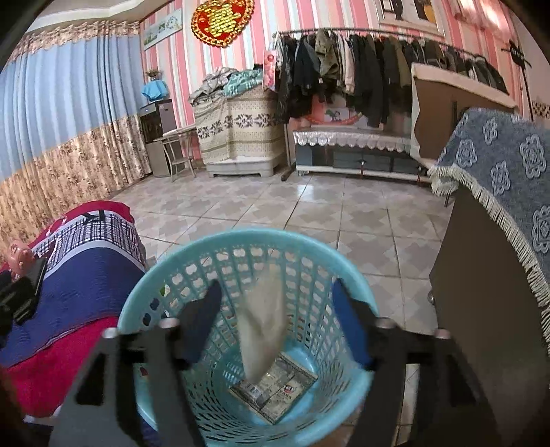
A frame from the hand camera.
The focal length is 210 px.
which of the point at (320, 131) and the point at (187, 299) does the camera see from farther away
the point at (320, 131)

Please identify which of the point at (439, 170) and the point at (425, 98) is nearest the camera.
the point at (439, 170)

Is the camera more than 100 cm away from the point at (182, 152)?
yep

Find the depth of the point at (314, 358).
about 29.5 cm

